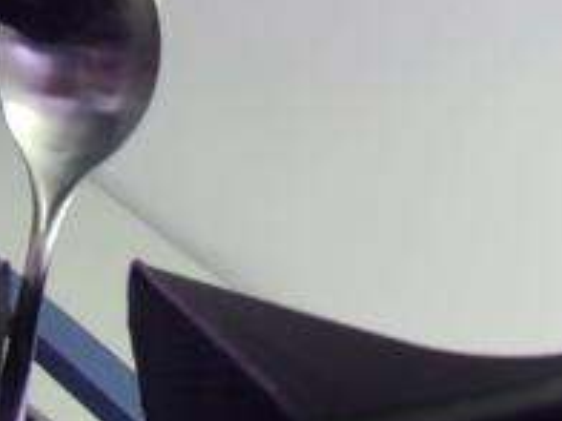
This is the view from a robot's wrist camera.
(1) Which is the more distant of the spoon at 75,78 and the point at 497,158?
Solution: point at 497,158
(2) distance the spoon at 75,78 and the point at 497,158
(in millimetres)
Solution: 649
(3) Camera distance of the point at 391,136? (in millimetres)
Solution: 716
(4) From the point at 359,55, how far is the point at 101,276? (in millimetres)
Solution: 362
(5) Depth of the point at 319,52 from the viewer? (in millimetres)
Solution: 719
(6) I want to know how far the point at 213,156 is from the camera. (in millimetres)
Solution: 769
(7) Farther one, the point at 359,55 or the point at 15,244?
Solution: point at 359,55
